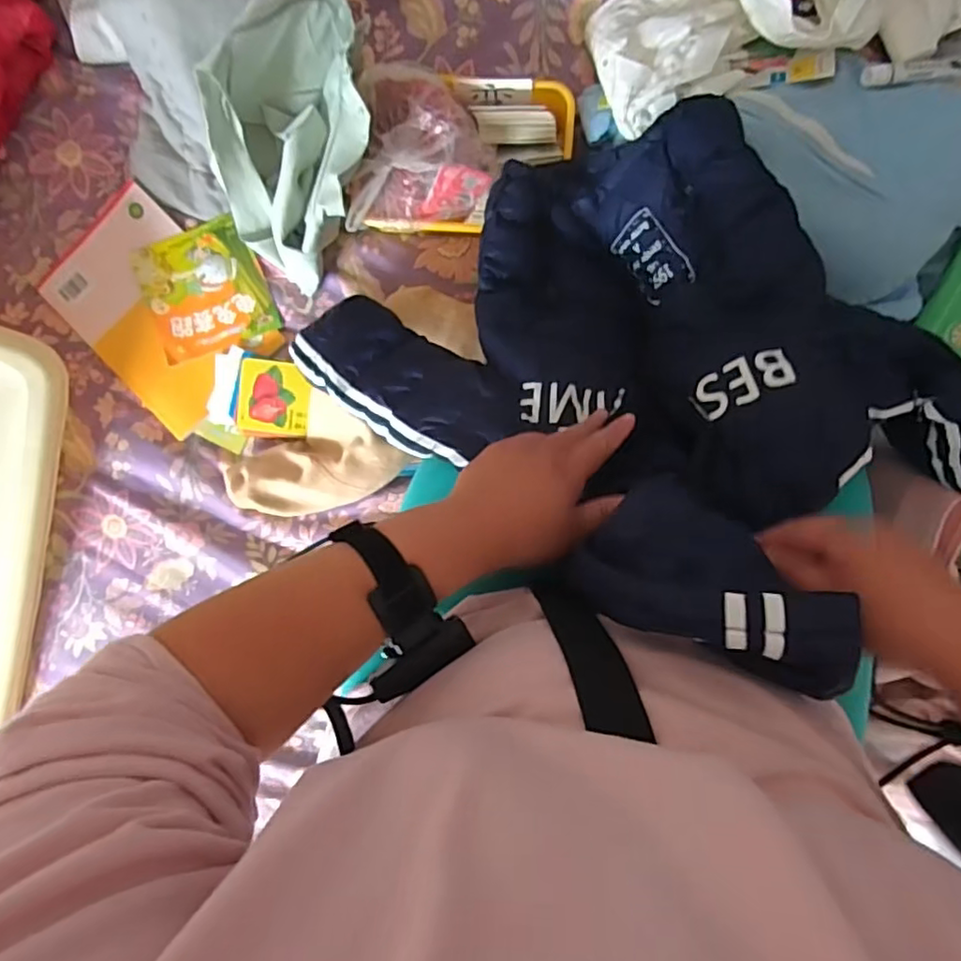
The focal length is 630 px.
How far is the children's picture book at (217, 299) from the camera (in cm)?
71.9
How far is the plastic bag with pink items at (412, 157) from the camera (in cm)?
64.3
